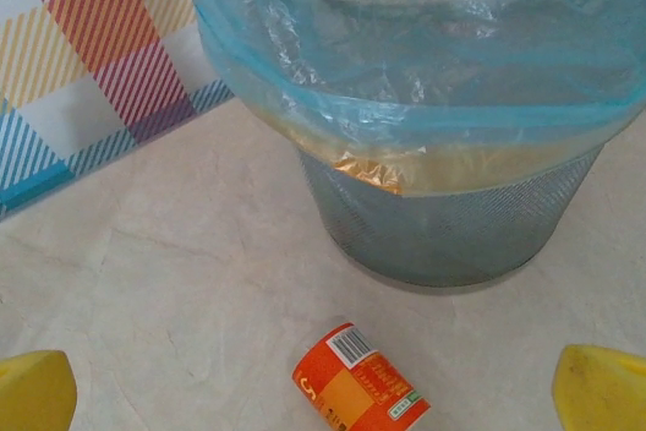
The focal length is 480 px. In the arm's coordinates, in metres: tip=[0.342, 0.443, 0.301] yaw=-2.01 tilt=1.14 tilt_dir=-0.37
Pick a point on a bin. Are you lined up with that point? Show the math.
Bin: at (432, 56)
Spot straight below the gripper: below the image
Gap right in the image ≈ 0.043 m
Gap up in the image ≈ 0.116 m
Image right, in the arm's axes = (cos(yaw), sin(yaw)) = (cos(-2.01), sin(-2.01)) = (-0.425, -0.905)
Image up, in the arm's axes = (-sin(yaw), cos(yaw)) = (0.905, -0.425)
Move = gap right · image right + gap up · image up = 0.043 · (-0.425, -0.905) + 0.116 · (0.905, -0.425) = (0.087, -0.088) m
Target = tip + move = (0.342, 0.443) + (0.087, -0.088) = (0.429, 0.355) m
Distance to move = √(0.087² + (-0.088)²) = 0.124 m
Lined up (within 0.02 m)? 0.124 ≥ 0.02, so no
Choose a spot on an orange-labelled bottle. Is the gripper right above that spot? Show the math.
Orange-labelled bottle: at (357, 393)
Spot straight below the gripper: below the image
Gap right in the image ≈ 0.000 m
Gap up in the image ≈ 0.059 m
Image right, in the arm's axes = (cos(yaw), sin(yaw)) = (cos(-2.01), sin(-2.01)) = (-0.425, -0.905)
Image up, in the arm's axes = (-sin(yaw), cos(yaw)) = (0.905, -0.425)
Move = gap right · image right + gap up · image up = 0.000 · (-0.425, -0.905) + 0.059 · (0.905, -0.425) = (0.053, -0.025) m
Target = tip + move = (0.342, 0.443) + (0.053, -0.025) = (0.395, 0.418) m
Distance to move = √(0.053² + (-0.025)²) = 0.059 m
Lined up (within 0.02 m)? 0.059 ≥ 0.02, so no
